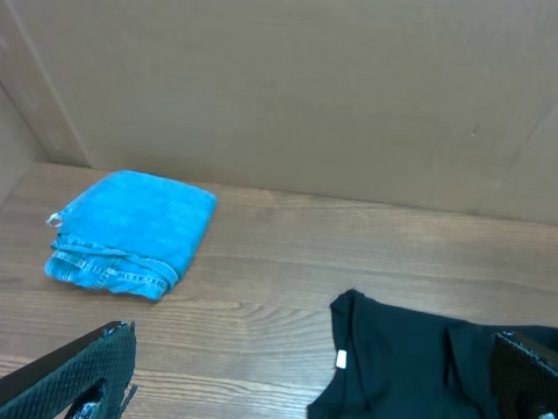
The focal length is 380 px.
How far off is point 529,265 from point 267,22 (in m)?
0.665

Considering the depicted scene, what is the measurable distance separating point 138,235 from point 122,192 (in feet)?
0.332

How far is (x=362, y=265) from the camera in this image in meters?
0.701

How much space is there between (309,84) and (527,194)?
503mm

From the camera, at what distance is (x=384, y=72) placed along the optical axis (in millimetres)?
560

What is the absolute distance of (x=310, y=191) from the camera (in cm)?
79.4

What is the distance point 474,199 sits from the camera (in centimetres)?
75.3

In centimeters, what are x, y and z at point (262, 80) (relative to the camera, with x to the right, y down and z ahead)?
(-2.5, -20.3, 60.3)

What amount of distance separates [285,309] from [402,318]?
20.2 cm

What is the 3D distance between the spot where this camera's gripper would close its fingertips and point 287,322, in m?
0.560

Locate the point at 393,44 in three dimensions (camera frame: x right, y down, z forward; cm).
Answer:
(16.4, -23.5, 52.4)

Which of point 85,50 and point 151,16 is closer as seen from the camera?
point 151,16

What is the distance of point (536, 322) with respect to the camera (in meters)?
0.640

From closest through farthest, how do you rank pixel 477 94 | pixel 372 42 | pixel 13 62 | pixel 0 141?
1. pixel 372 42
2. pixel 477 94
3. pixel 13 62
4. pixel 0 141

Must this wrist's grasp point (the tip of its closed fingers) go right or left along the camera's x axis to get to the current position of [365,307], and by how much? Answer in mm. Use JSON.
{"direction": "right", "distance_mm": 140}

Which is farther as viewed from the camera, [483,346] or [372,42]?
[483,346]

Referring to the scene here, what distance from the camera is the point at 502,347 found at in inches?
3.41

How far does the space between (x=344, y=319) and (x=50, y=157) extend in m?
0.668

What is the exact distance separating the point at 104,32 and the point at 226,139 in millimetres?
245

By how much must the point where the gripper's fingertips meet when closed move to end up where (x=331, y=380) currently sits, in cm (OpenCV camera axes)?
(7.3, 22.7, 47.7)

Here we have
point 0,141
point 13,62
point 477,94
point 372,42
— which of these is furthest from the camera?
point 0,141

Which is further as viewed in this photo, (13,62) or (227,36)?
(13,62)

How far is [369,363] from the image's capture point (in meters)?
0.581

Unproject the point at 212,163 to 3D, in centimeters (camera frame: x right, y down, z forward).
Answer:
(-13.0, -9.1, 76.4)

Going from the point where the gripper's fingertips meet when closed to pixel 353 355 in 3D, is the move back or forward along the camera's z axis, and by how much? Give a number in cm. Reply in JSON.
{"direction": "forward", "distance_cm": 49.6}

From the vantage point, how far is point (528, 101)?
56.6 cm

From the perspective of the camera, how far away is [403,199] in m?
0.779
